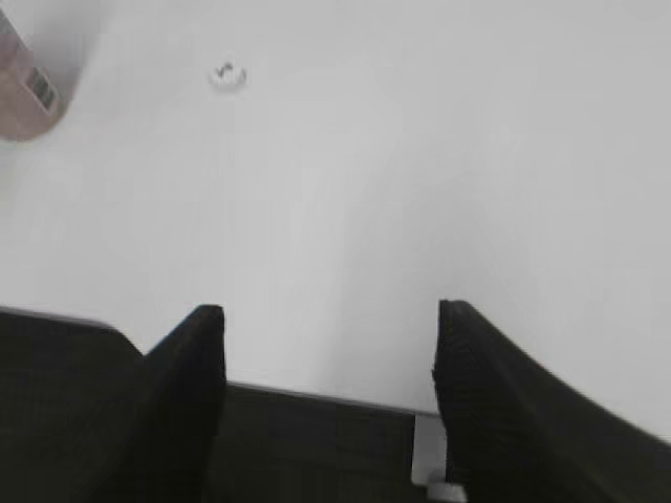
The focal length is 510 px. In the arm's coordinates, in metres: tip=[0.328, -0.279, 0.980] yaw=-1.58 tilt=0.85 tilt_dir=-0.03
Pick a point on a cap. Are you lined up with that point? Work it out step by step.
Cap: pixel (225, 74)
Where the gripper would land, going straight down: (314, 451)
Offset right in the picture ≈ -0.073 m
Offset up in the picture ≈ 0.254 m
Picture right, in the arm's axes = (cos(yaw), sin(yaw)) = (cos(-1.58), sin(-1.58)) = (-0.009, -1.000)
Picture up, in the arm's axes = (-sin(yaw), cos(yaw)) = (1.000, -0.009)
Move = offset right × picture right + offset up × picture up = -0.073 × (-0.009, -1.000) + 0.254 × (1.000, -0.009) = (0.255, 0.071) m
Goal = tip + move = (0.328, -0.279) + (0.255, 0.071) = (0.583, -0.208) m
Distance to move = √(0.255² + 0.071²) = 0.265 m
Lined up (within 0.02 m)? 0.265 ≥ 0.02, so no
